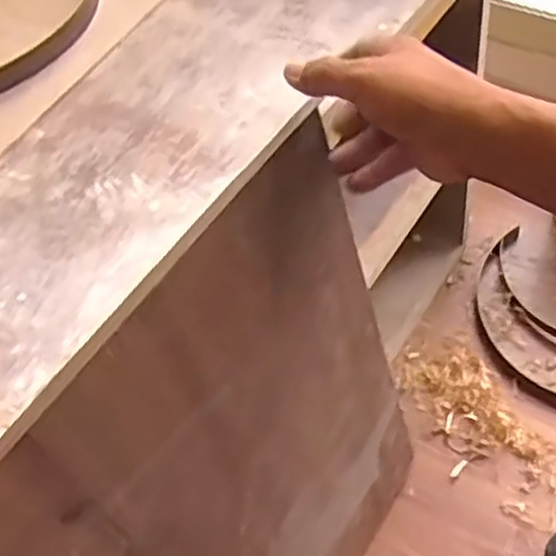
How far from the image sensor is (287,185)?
1.729 ft

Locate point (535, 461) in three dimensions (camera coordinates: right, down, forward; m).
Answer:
(0.292, 0.207, 0.876)

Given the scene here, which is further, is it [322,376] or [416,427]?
[416,427]

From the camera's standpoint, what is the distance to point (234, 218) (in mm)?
494

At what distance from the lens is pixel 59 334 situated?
1.557ft

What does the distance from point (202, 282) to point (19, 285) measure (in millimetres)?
115

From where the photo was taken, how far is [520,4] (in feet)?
3.390

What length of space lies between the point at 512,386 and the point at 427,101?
0.591m

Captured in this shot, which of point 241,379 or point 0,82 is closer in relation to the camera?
point 241,379

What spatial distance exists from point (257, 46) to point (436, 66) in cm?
22.7

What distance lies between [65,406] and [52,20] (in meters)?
0.382

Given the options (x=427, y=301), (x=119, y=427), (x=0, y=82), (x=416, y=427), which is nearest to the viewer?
(x=119, y=427)

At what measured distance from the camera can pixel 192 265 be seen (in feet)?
1.543

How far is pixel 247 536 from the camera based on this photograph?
628 mm

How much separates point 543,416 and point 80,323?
24.55 inches

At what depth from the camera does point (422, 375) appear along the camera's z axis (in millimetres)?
954

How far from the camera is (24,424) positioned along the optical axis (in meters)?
0.404

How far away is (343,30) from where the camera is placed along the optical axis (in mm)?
612

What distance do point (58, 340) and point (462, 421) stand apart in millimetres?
573

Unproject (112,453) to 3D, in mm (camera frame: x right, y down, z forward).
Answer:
(-94, 100, 465)

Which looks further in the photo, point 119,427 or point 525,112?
point 119,427

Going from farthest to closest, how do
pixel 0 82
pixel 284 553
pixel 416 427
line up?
pixel 416 427
pixel 284 553
pixel 0 82

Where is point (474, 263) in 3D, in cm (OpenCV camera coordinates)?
(27.0, -2.0, 104.9)
